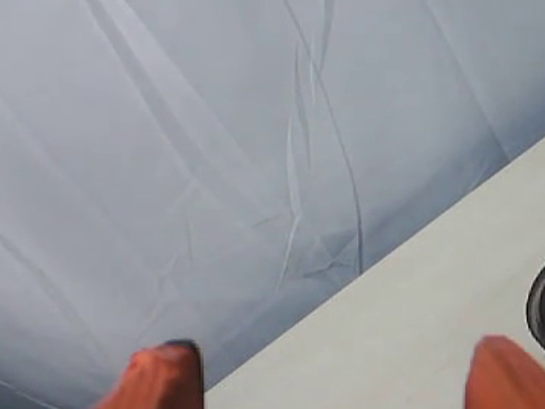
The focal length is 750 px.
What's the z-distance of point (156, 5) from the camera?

It's about 73.3 cm away.

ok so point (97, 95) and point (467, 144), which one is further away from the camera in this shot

The more distant is point (467, 144).

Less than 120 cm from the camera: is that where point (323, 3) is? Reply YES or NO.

YES.

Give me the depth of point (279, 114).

Estimated at 79.9 cm.

